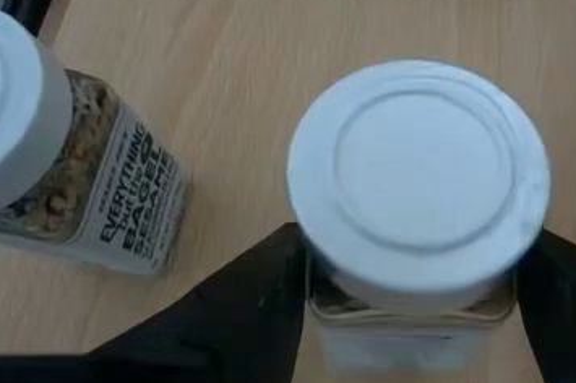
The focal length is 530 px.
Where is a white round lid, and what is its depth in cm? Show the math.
Location: (417, 172)
Edge pixels: (288, 176), (549, 176)
Size in pixels = 549 - 288 = 261 px
Real size: about 4.2 cm
Depth = focal length * real size / size in pixels = 530 * 4.2 / 261 = 8.5 cm
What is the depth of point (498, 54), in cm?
22.3
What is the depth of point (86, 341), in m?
0.18
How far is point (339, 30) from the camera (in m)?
0.22
